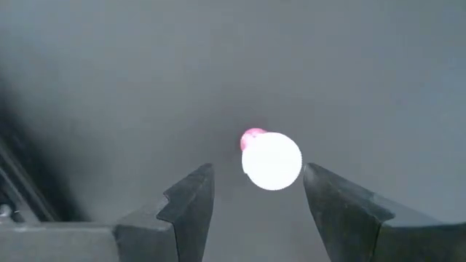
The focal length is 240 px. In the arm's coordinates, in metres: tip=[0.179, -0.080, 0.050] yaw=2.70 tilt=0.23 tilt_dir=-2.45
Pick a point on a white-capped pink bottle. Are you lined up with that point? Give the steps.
White-capped pink bottle: at (271, 160)
Where the gripper would land: (256, 174)
Offset right in the image ≈ 0.003 m
Offset up in the image ≈ 0.010 m
Image right, in the arm's axes = (cos(yaw), sin(yaw)) = (cos(2.70), sin(2.70)) = (-0.904, 0.427)
Image up, in the arm's axes = (-sin(yaw), cos(yaw)) = (-0.427, -0.904)
Move = offset right · image right + offset up · image up = 0.003 · (-0.904, 0.427) + 0.010 · (-0.427, -0.904) = (-0.007, -0.008) m
Target = tip + move = (0.179, -0.080) + (-0.007, -0.008) = (0.172, -0.088) m
Length of the move = √((-0.007)² + (-0.008)²) = 0.011 m
Lined up (within 0.02 m)? 0.011 < 0.02, so yes
